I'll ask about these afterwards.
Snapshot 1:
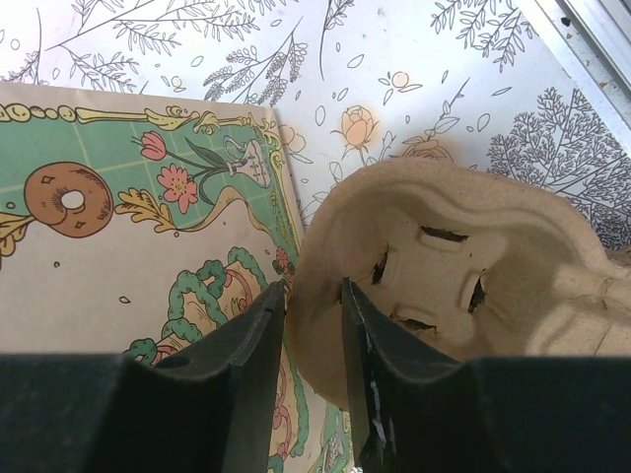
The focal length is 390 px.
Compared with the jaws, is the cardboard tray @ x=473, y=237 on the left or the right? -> right
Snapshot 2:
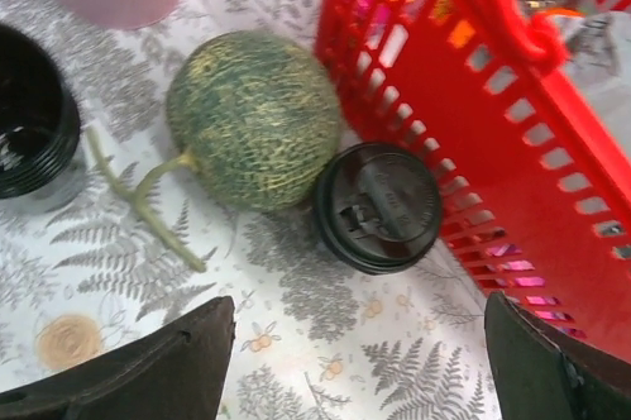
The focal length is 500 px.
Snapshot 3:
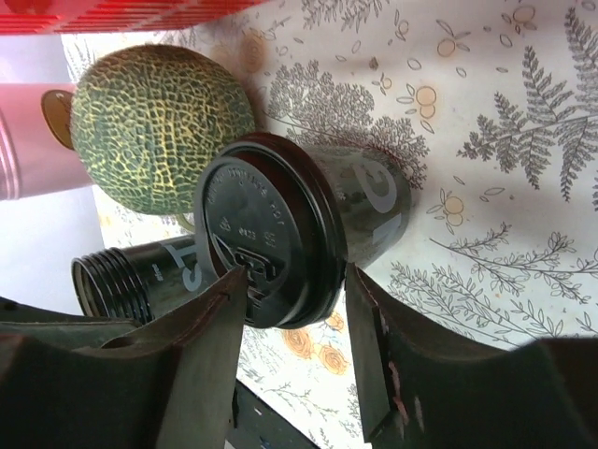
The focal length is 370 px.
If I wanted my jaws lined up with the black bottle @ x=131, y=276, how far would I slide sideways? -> 13.6 centimeters left
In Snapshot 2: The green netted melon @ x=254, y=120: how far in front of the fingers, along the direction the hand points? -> 16.1 centimeters
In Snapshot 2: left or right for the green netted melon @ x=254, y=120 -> left
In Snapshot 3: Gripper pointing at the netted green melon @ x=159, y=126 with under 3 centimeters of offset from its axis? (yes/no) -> no
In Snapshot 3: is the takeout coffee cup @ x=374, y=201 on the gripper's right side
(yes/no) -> yes
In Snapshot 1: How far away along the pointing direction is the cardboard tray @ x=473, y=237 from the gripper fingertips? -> 3.0 centimeters
